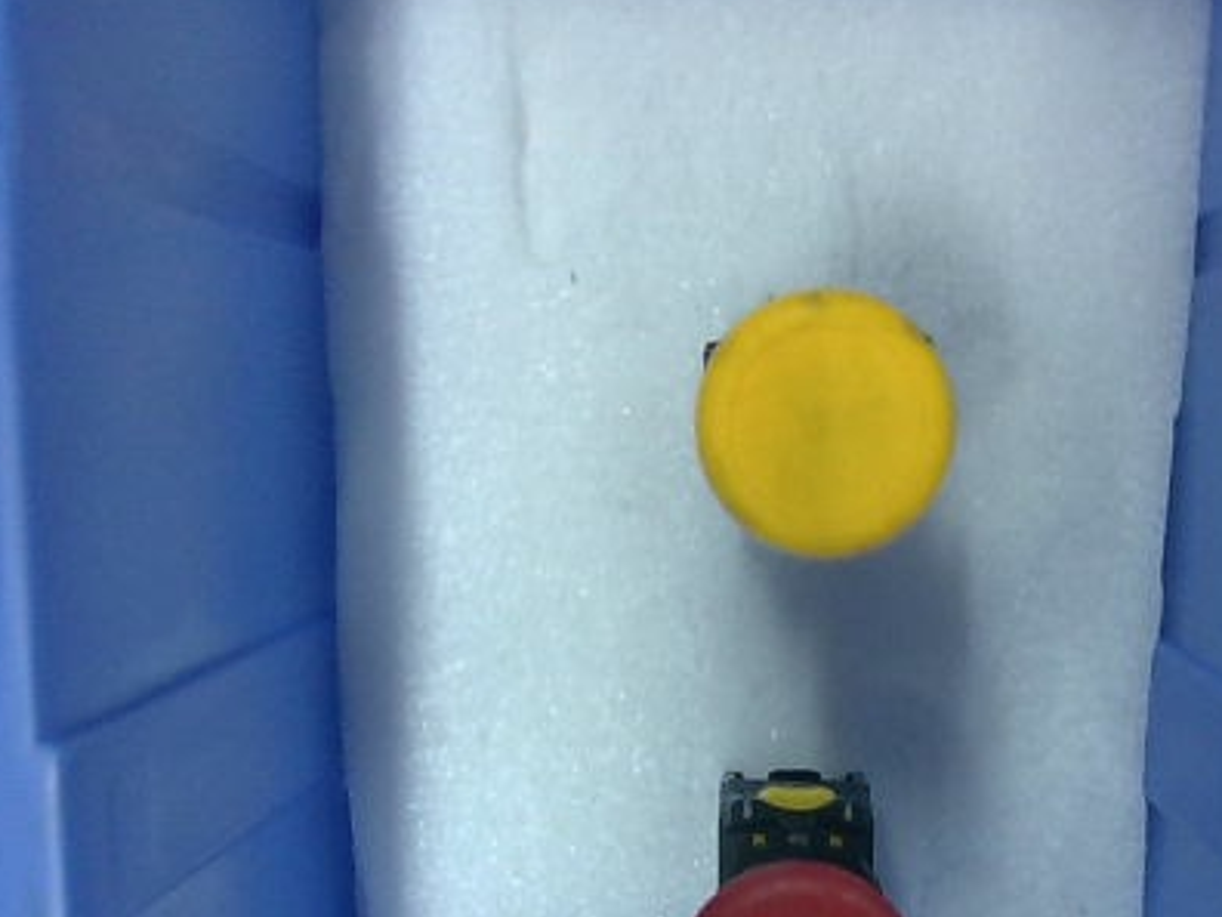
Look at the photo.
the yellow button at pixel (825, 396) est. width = 0.038 meters
